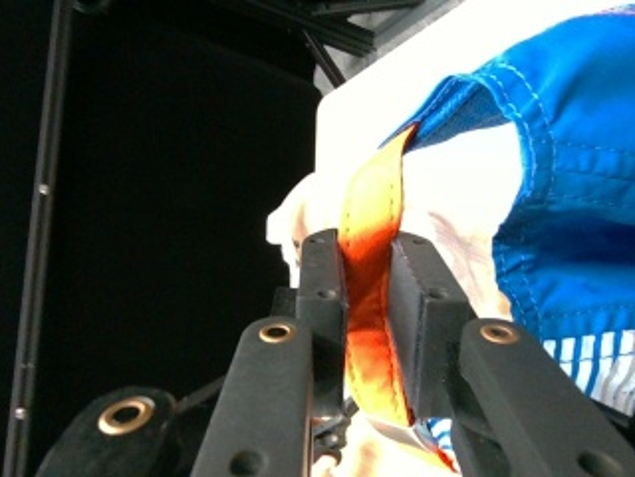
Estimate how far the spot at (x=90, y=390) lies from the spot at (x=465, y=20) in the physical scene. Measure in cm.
116.0 cm

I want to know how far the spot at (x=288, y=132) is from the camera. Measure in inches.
58.3 in

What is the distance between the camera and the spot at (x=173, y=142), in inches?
49.7 in

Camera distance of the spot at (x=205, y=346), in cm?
127.3 cm

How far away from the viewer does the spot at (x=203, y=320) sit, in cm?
127.4 cm

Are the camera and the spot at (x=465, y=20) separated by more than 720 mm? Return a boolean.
false

